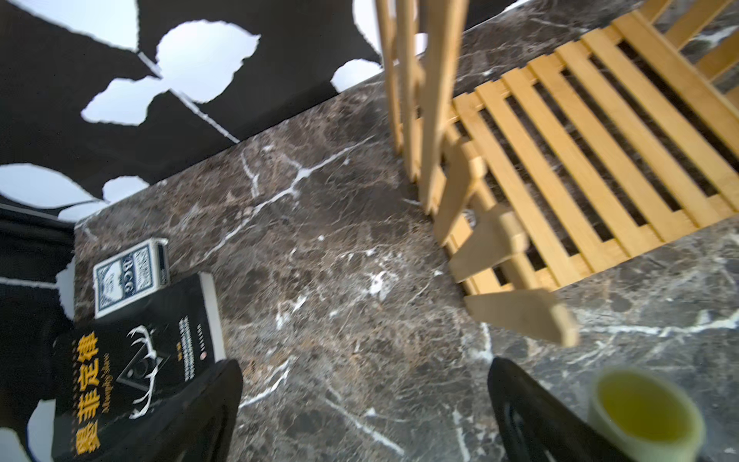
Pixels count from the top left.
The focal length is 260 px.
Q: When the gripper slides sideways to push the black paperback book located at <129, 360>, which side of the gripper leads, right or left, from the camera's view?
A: left
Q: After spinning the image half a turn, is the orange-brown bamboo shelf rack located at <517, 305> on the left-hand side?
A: yes
